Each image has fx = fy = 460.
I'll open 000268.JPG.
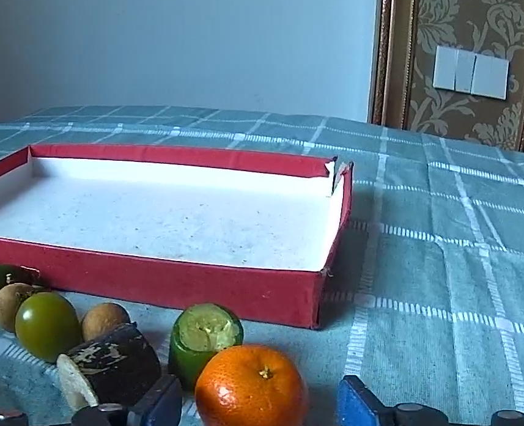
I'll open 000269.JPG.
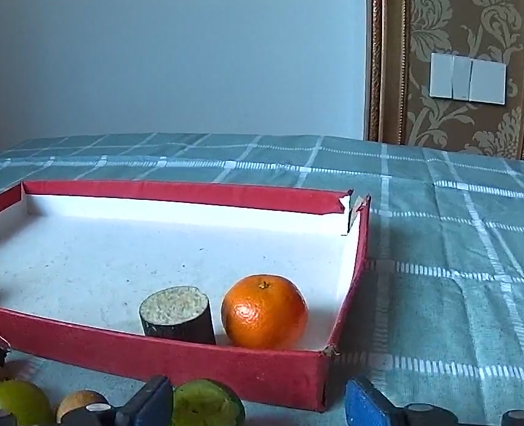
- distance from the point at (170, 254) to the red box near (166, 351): 14.4 centimeters
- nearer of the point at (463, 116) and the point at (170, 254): the point at (170, 254)
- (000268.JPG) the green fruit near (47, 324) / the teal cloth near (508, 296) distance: 27.7 centimeters
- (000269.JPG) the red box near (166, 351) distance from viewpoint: 19.0 centimeters
